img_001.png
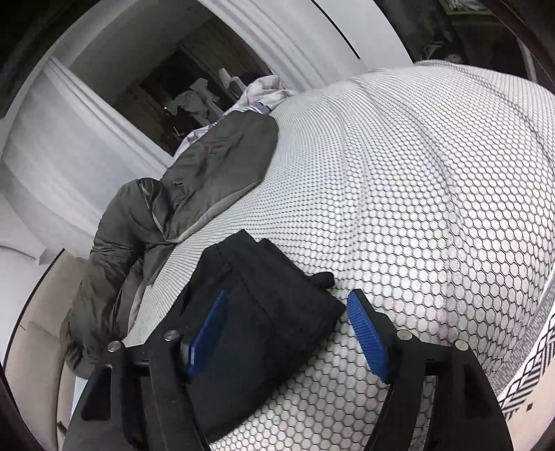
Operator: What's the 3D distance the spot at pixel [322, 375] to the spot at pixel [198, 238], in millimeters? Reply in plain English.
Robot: Taking depth into account, the spot at pixel [322, 375] and the spot at pixel [198, 238] are 520 mm apart.
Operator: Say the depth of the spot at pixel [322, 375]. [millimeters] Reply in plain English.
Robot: The camera's distance to the spot at pixel [322, 375] comes out to 145 mm.
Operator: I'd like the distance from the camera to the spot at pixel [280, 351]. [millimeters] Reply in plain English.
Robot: The camera depth at the spot at pixel [280, 351] is 166 mm.
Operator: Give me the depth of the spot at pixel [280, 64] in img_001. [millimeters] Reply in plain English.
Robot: The distance from the camera to the spot at pixel [280, 64] in img_001 is 1329 mm.
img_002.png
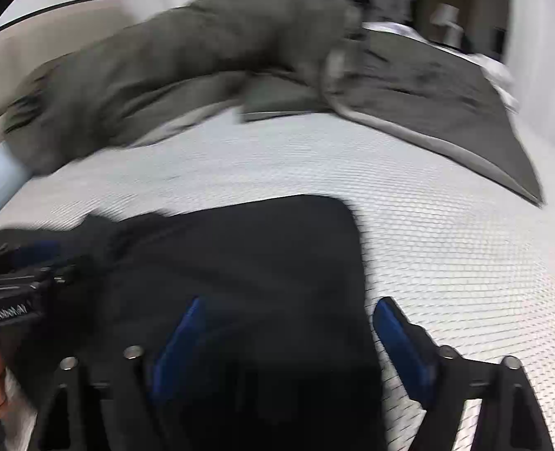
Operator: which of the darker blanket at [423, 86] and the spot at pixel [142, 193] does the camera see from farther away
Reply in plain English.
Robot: Between the darker blanket at [423, 86] and the spot at pixel [142, 193], the more distant from the lens is the darker blanket at [423, 86].
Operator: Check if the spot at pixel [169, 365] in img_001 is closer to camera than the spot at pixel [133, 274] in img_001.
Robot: yes
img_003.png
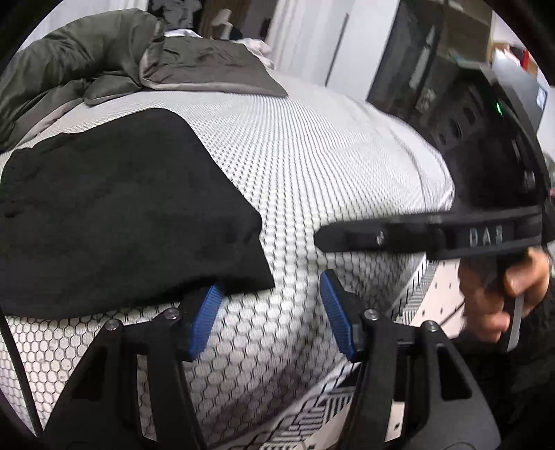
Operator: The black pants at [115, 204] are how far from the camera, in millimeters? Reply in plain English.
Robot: The estimated depth of the black pants at [115, 204] from the camera is 133 mm.
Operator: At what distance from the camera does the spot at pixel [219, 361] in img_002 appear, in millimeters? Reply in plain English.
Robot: The z-distance from the camera to the spot at pixel [219, 361] in img_002 is 140 mm.
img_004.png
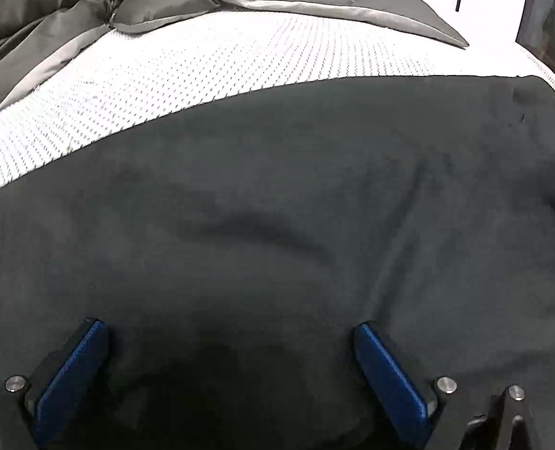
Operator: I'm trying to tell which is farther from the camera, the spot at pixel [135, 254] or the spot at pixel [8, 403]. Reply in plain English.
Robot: From the camera's viewpoint, the farther of the spot at pixel [135, 254] and the spot at pixel [8, 403] is the spot at pixel [135, 254].
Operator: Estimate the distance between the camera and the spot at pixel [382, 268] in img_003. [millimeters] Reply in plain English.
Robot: Looking through the camera, the spot at pixel [382, 268] in img_003 is about 159 mm away.
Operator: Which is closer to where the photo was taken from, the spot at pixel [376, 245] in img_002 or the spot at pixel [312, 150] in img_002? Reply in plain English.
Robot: Of the spot at pixel [376, 245] in img_002 and the spot at pixel [312, 150] in img_002, the lower depth value goes to the spot at pixel [376, 245] in img_002.
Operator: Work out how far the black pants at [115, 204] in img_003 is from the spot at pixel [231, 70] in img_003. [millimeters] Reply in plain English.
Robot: From the black pants at [115, 204] in img_003 to the spot at pixel [231, 70] in img_003 it is 684 mm.
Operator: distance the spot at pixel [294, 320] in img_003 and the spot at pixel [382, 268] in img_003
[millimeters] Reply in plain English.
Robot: A string stretched from the spot at pixel [294, 320] in img_003 to the spot at pixel [382, 268] in img_003 would measure 88 mm.
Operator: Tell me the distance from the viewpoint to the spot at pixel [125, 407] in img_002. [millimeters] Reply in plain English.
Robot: The spot at pixel [125, 407] in img_002 has a depth from the camera of 42 mm.
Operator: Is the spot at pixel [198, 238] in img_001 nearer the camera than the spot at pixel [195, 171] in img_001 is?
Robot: yes
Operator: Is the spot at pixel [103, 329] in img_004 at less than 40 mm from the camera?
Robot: no
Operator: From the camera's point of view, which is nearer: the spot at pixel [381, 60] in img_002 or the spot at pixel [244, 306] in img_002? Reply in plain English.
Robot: Of the spot at pixel [244, 306] in img_002 and the spot at pixel [381, 60] in img_002, the one nearer the lens is the spot at pixel [244, 306] in img_002.
